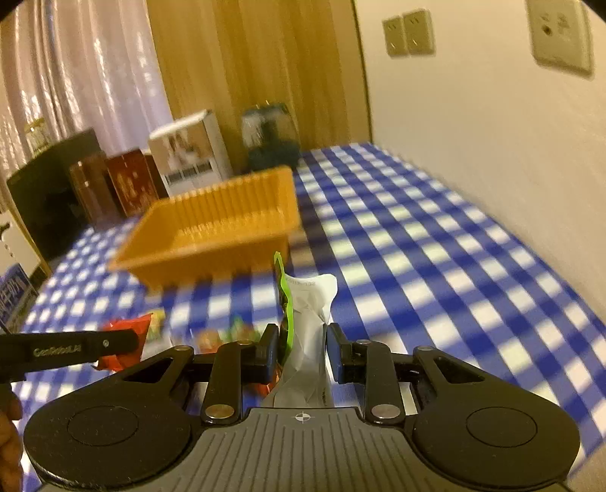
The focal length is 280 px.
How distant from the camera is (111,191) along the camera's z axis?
0.577m

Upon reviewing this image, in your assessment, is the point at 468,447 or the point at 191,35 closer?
the point at 468,447

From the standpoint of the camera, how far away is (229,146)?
0.674 m

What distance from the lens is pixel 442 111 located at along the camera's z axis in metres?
0.407

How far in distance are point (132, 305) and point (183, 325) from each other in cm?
11.8

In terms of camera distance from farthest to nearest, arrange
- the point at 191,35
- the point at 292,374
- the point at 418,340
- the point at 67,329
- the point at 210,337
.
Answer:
the point at 191,35, the point at 67,329, the point at 210,337, the point at 418,340, the point at 292,374

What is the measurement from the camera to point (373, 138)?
734 millimetres

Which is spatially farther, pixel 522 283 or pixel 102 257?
pixel 102 257

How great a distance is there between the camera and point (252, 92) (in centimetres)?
60.6

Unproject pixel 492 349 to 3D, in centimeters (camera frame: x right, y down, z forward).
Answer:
(17.5, 8.1, 20.9)

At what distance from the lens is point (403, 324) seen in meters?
0.260

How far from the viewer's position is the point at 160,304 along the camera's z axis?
1.149 ft

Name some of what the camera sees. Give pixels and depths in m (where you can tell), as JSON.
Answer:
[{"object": "tray", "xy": [212, 238]}, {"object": "green-and-white snack packet", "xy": [309, 322], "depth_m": 0.134}]

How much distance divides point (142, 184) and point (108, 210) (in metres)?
0.117

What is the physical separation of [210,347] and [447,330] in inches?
9.28

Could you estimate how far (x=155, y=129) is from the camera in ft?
4.286

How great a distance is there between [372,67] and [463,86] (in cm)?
34.2

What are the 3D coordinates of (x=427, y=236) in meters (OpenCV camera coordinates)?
(0.171, -0.035, 0.363)
